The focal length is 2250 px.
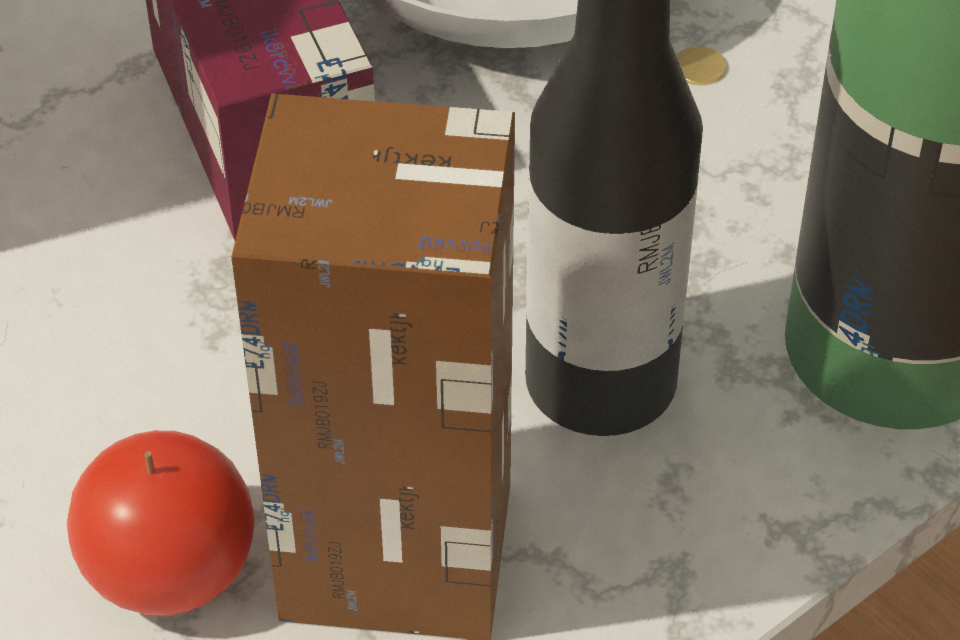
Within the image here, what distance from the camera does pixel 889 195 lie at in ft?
2.555

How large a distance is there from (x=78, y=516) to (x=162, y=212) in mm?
196

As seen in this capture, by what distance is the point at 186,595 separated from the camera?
2.573 feet

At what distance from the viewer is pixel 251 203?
0.675 meters

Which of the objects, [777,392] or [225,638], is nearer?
[225,638]

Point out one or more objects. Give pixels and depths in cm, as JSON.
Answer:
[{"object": "box", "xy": [381, 359], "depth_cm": 69.1}]

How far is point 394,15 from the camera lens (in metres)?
0.974

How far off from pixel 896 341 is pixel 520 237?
17.7 centimetres

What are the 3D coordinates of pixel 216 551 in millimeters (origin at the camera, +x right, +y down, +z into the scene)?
(-91, 80, 781)

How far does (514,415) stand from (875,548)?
0.147 metres

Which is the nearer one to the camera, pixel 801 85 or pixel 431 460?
pixel 431 460

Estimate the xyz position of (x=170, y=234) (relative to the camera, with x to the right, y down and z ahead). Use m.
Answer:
(-0.129, -0.036, 0.936)

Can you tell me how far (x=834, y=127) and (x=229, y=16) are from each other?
0.854ft

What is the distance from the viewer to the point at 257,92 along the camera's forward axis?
34.53 inches

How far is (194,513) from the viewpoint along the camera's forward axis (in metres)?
0.776

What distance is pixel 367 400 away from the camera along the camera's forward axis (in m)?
0.707

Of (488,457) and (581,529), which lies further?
(581,529)

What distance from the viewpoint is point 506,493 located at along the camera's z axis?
32.63 inches
